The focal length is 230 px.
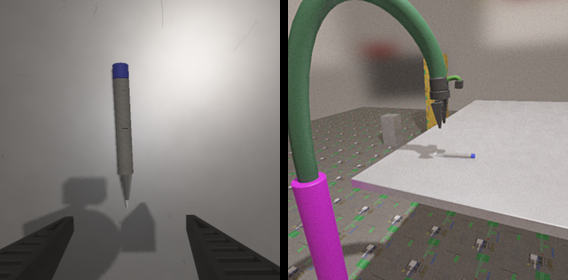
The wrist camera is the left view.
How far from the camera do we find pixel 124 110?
219mm

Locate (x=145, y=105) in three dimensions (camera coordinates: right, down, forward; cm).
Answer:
(0.6, -3.6, 23.4)

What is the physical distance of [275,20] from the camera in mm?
223

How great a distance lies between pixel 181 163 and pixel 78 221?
127 mm

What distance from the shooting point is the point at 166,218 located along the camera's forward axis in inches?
9.64

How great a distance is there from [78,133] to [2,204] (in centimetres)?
11.2

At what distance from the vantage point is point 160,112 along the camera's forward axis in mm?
234

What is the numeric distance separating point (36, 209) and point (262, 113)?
0.259 m

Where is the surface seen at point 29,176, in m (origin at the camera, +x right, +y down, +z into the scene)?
(-0.116, 0.038, 0.243)

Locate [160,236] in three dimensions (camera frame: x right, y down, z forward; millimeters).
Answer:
(22, 105, 247)

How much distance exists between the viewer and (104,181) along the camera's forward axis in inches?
9.53

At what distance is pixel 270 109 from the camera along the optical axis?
232mm

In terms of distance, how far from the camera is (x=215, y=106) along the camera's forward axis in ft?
0.762

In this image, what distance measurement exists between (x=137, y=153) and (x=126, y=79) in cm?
7.6

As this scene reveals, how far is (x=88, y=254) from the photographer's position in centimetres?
25.0

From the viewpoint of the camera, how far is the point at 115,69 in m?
0.216
